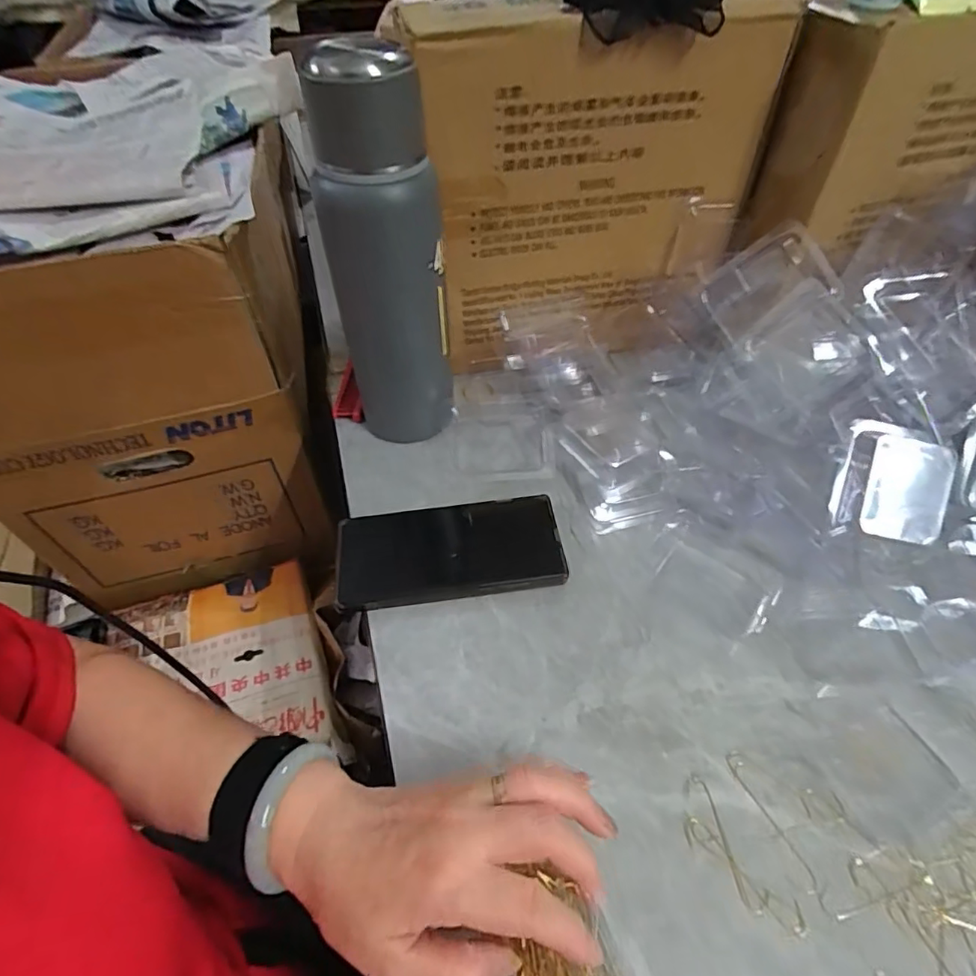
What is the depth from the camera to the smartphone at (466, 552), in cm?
40.3
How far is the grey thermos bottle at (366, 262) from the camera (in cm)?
40.5
